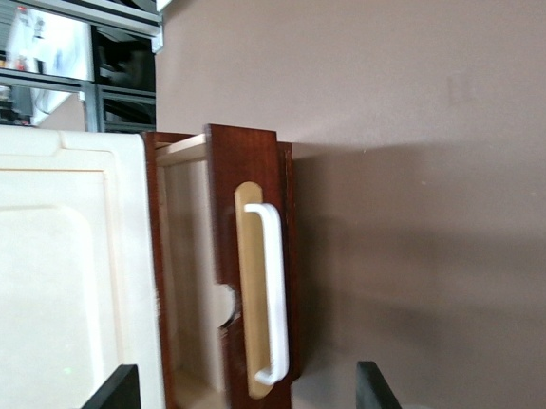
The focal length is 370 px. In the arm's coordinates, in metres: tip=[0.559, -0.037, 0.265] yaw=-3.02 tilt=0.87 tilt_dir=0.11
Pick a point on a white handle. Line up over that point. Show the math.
White handle: at (272, 289)
Spot straight below the gripper: (479, 258)
Error right in the image ≈ -0.124 m
Error up in the image ≈ -0.027 m
Image right, in the arm's axes = (cos(yaw), sin(yaw)) = (cos(-3.02), sin(-3.02)) = (-0.993, -0.121)
Image up, in the arm's axes = (-sin(yaw), cos(yaw)) = (0.121, -0.993)
Move = error right · image right + error up · image up = -0.124 · (-0.993, -0.121) + (-0.027) · (0.121, -0.993) = (0.120, 0.042) m
Goal = tip + move = (0.559, -0.037) + (0.120, 0.042) = (0.679, 0.005) m
Length of the move = √(0.120² + 0.042²) = 0.127 m
Lined up before the move (within 0.02 m)? 0.127 ≥ 0.02, so no
